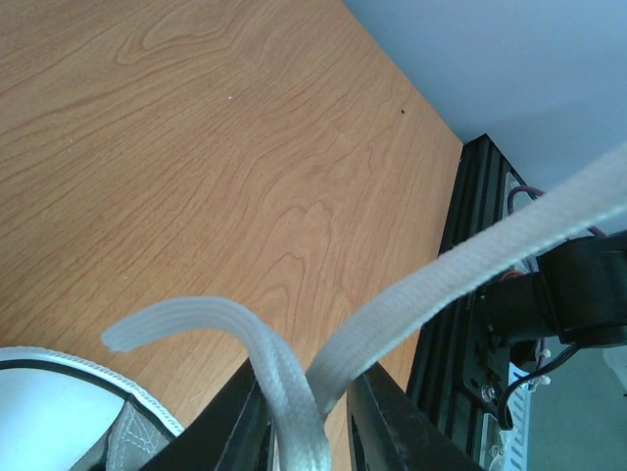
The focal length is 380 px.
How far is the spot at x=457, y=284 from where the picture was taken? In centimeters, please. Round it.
Seen from the camera, the spot at x=457, y=284 lies at a depth of 8 centimeters.
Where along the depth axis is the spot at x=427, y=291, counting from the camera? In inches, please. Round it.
The depth of the spot at x=427, y=291 is 3 inches.
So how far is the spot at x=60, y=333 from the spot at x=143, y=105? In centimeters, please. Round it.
A straight line from the spot at x=60, y=333 to the spot at x=143, y=105 would be 15 centimeters long.
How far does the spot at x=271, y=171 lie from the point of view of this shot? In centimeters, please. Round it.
The camera is separated from the spot at x=271, y=171 by 30 centimeters.
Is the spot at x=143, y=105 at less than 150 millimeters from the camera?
no
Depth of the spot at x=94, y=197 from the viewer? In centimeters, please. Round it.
Along the camera's viewing axis, the spot at x=94, y=197 is 21 centimeters out.
